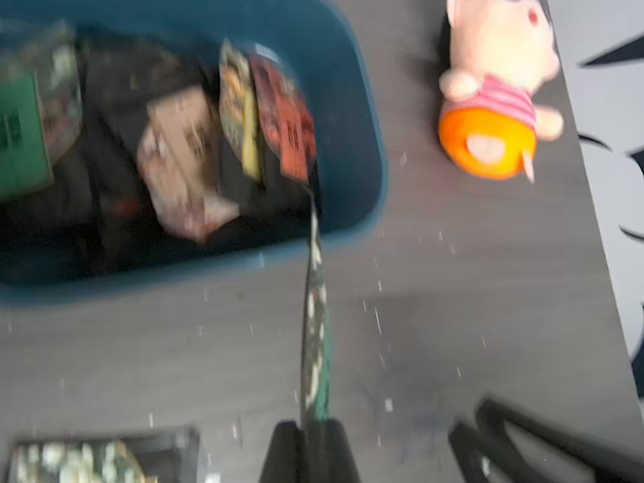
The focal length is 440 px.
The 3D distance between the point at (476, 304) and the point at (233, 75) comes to 29.4 centimetres.
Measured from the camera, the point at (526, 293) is 46.9 centimetres away.
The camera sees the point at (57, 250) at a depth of 21.9 centimetres.
